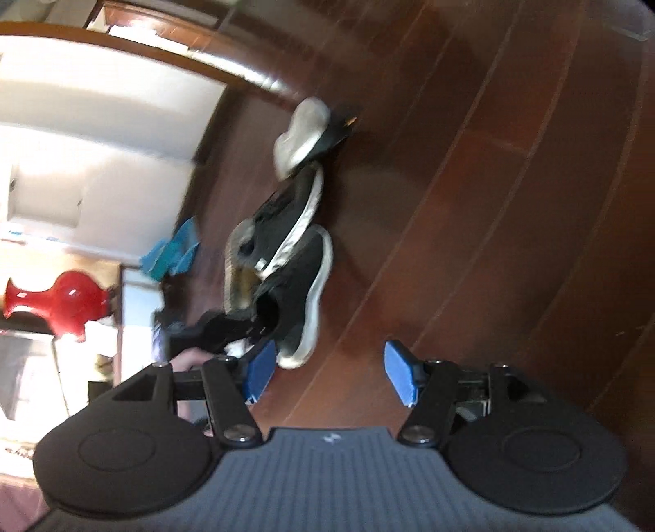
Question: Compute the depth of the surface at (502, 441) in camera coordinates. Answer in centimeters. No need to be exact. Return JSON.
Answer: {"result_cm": 5}

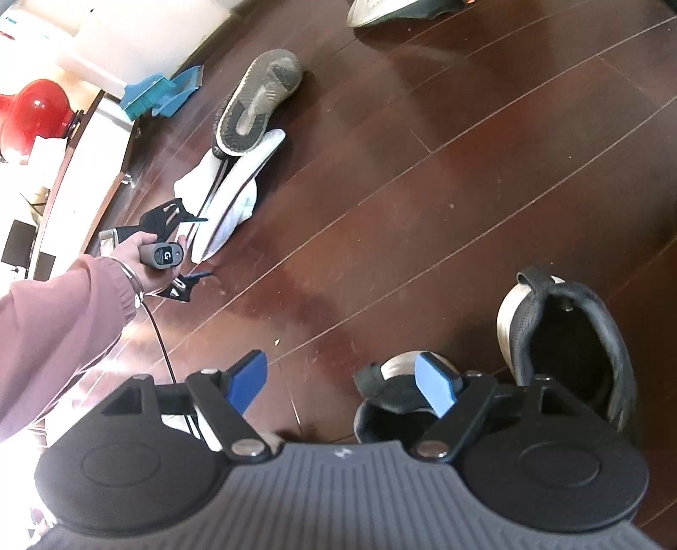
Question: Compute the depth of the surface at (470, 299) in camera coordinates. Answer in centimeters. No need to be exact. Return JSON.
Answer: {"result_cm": 27}

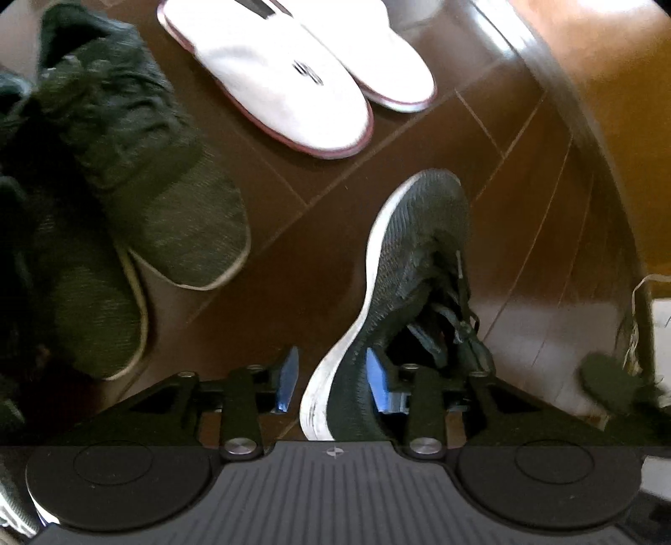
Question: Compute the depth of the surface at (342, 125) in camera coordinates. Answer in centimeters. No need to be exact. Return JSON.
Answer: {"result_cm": 24}

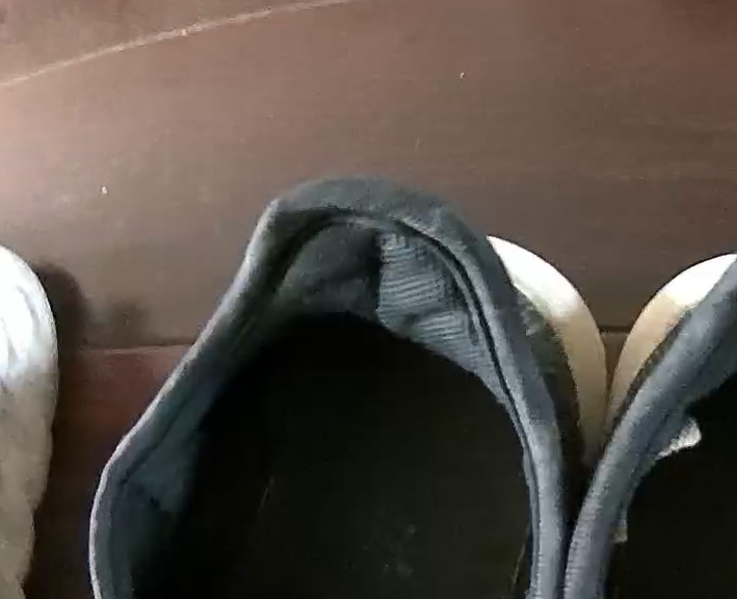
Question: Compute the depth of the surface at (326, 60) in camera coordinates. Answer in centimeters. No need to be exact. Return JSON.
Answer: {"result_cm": 22}

